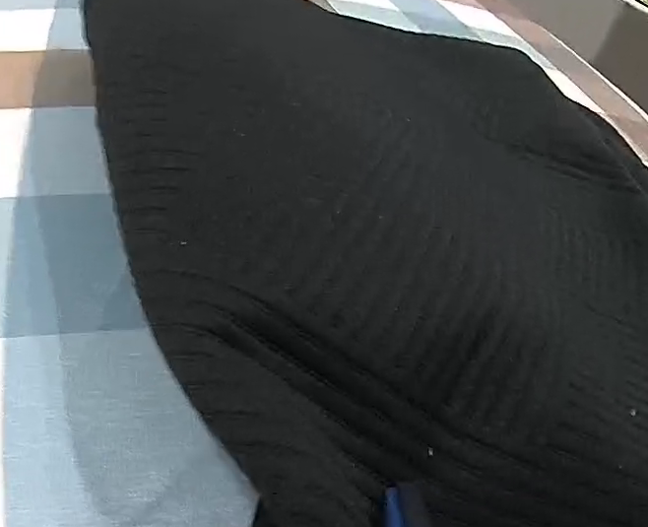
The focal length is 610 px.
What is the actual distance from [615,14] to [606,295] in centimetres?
88.4

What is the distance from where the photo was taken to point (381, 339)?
0.498 feet

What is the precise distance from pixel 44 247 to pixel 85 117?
93mm

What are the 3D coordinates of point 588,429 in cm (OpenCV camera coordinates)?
(7.3, 4.4, 15.1)

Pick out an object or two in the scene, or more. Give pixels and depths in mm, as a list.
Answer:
- black ribbed knit garment [432, 276]: 170 mm

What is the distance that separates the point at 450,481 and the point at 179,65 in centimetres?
16.9

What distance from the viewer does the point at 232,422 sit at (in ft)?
0.41

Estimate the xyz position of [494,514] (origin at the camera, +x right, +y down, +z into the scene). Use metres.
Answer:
(0.043, 0.061, 0.137)

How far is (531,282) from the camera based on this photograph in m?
0.19

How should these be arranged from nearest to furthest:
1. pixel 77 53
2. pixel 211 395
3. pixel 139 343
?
pixel 211 395 < pixel 139 343 < pixel 77 53

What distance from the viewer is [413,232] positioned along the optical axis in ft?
0.59

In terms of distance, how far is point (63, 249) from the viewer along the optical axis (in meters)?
0.20

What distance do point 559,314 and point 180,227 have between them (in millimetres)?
118

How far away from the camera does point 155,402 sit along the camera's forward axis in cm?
16.7

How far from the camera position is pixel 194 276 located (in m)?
0.15

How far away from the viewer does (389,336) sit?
15.3 cm

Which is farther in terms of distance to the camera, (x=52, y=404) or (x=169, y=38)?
(x=169, y=38)

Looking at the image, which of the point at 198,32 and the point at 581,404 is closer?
the point at 581,404
